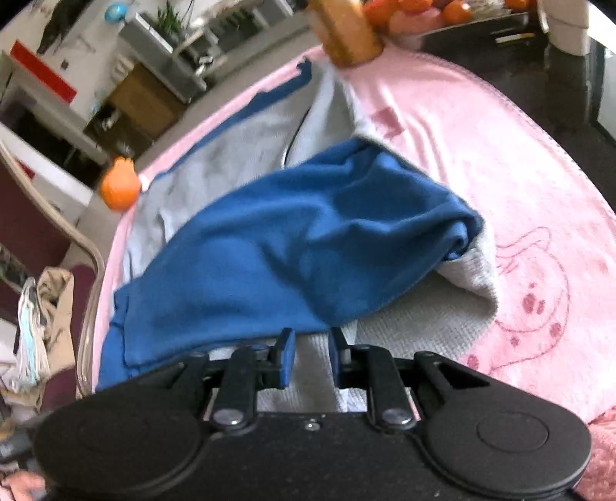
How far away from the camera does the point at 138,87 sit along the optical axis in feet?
4.97

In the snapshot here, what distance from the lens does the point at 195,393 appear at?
0.07 meters

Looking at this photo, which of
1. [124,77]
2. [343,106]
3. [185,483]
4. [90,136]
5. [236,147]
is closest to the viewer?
[185,483]

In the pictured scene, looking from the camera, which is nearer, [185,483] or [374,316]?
[185,483]

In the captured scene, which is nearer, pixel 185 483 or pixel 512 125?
pixel 185 483

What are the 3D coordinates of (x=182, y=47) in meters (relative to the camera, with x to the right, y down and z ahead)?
(-0.969, -1.608, 1.482)

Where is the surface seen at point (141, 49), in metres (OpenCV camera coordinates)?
(-1.282, -1.609, 1.364)

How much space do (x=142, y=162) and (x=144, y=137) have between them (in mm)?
223

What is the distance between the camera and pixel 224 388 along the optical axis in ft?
0.22

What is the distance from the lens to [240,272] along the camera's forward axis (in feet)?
0.76

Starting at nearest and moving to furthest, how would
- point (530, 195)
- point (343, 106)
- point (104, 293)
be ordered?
point (530, 195) → point (343, 106) → point (104, 293)

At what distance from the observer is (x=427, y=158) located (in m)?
0.23

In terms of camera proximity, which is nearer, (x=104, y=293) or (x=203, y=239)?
(x=203, y=239)

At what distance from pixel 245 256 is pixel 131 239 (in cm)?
31.2

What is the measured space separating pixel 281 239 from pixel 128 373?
0.804 feet

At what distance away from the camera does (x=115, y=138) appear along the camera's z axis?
6.000 feet

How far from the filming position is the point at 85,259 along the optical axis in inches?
19.76

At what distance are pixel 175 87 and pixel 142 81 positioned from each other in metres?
0.30

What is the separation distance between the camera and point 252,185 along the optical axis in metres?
0.26

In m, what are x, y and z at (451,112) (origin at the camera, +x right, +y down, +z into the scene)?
(0.137, -0.154, 0.234)

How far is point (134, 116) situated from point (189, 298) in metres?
2.30

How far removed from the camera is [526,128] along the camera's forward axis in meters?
0.19

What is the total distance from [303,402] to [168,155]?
1.883 ft
